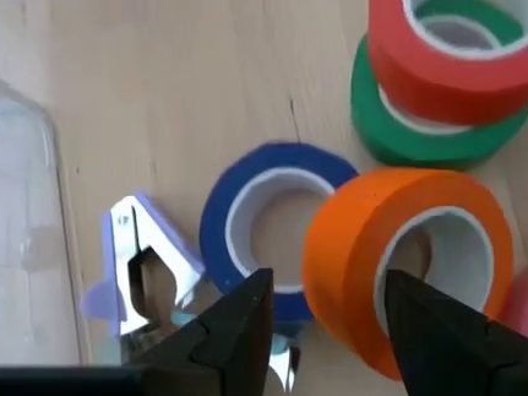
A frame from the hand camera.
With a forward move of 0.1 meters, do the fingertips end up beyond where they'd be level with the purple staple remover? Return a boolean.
True
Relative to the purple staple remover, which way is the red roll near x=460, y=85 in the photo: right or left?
right
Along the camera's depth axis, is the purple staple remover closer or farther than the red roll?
farther
